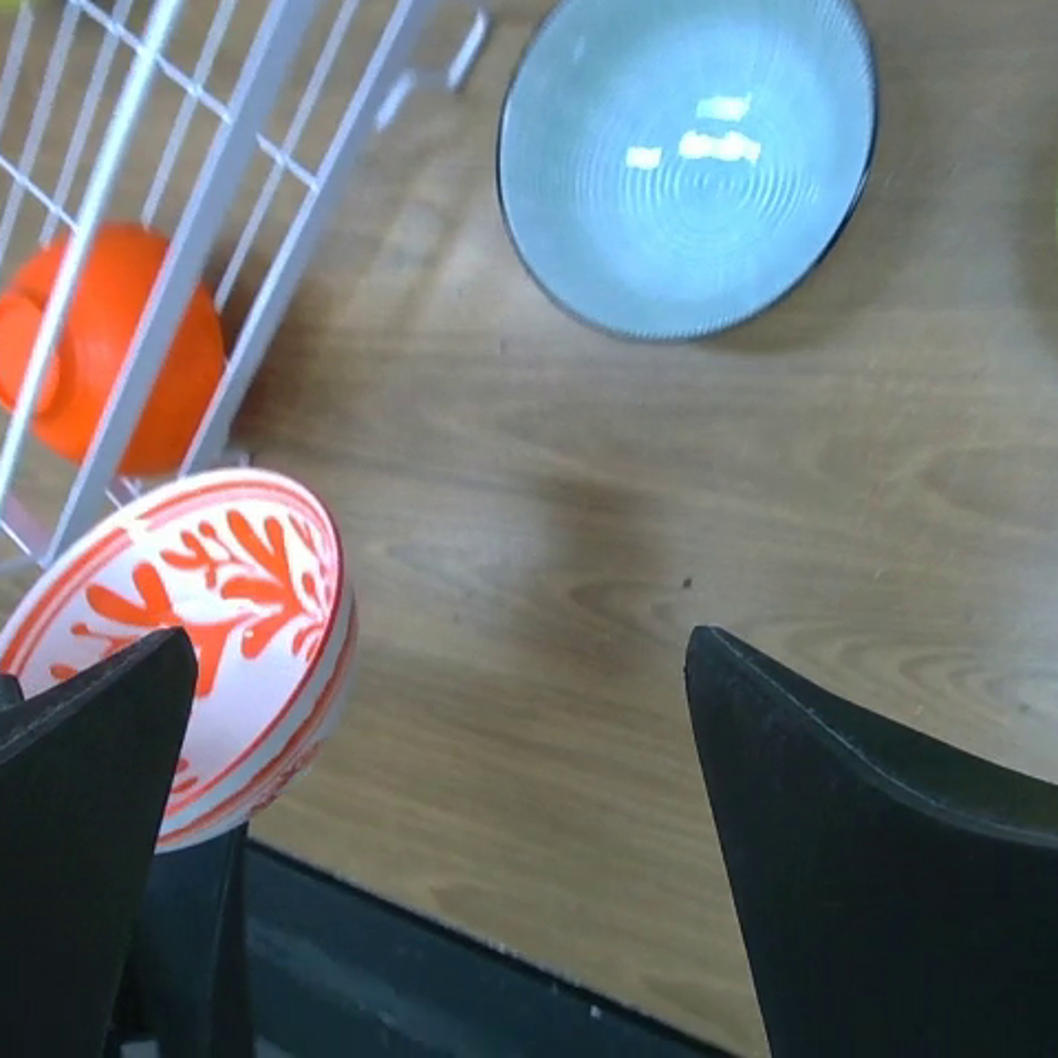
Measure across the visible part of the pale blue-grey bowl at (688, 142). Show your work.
Real span ≈ 10.8 cm
Opposite edges: (499, 169), (867, 169)
Span in pixels = 867 - 499 = 368 px
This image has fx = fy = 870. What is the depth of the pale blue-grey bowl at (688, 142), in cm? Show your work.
Distance = focal length × real span / span in pixels = 870 × 10.8 / 368 = 25.5 cm
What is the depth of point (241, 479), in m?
0.257
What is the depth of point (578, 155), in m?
0.283
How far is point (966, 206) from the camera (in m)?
0.267
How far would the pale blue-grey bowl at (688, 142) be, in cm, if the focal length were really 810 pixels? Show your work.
Distance = focal length × real span / span in pixels = 810 × 10.8 / 368 = 23.8 cm
